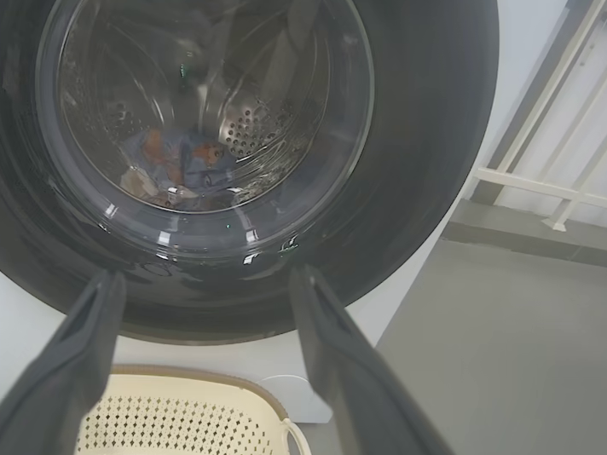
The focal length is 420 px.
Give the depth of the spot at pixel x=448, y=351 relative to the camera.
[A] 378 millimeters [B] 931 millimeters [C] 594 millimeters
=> B
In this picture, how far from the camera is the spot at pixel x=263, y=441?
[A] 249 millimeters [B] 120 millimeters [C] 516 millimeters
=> C
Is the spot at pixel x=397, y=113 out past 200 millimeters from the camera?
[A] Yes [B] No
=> A
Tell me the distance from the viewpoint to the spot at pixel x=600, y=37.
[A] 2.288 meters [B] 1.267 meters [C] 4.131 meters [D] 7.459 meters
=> B
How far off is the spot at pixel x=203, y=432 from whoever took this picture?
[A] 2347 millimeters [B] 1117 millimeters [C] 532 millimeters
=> C
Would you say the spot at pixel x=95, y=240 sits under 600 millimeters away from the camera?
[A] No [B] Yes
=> B
